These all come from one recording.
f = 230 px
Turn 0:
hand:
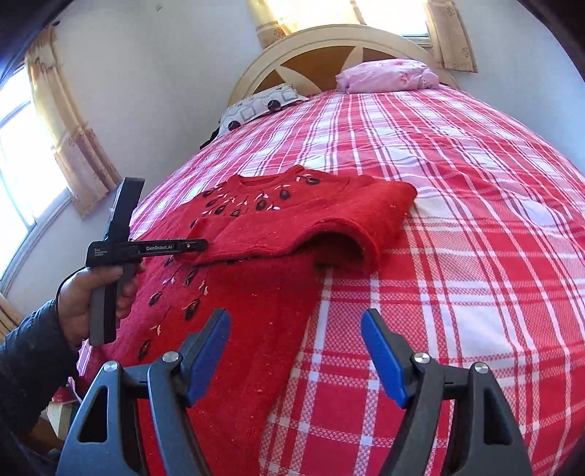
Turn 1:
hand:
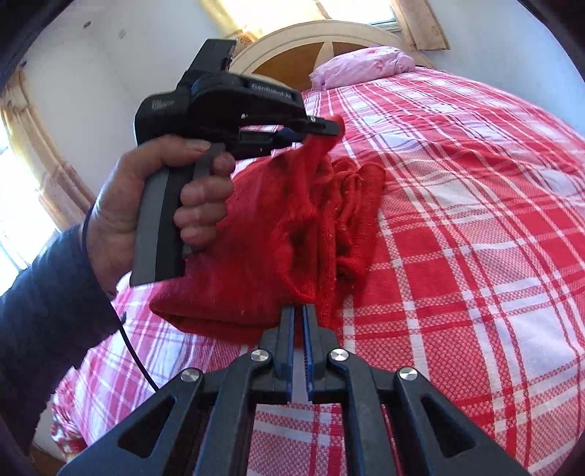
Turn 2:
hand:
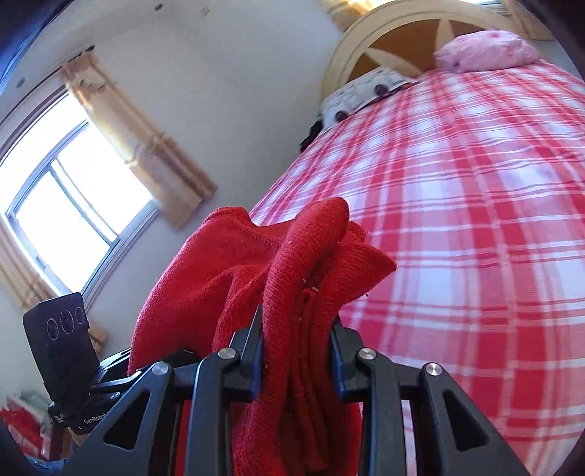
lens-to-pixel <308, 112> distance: 166 centimeters
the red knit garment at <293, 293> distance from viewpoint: 10 centimeters
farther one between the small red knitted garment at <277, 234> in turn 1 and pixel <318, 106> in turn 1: pixel <318, 106> in turn 1
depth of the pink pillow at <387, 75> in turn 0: 83 centimeters
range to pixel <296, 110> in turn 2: 170 centimeters
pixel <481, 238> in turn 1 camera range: 13 centimeters
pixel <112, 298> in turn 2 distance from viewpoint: 106 centimeters
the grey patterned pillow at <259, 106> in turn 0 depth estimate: 116 centimeters
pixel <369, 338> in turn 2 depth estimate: 20 centimeters
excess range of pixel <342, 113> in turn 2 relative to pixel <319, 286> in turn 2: 90 centimeters
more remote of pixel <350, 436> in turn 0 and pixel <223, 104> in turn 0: pixel <223, 104> in turn 0
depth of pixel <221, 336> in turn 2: 12 centimeters
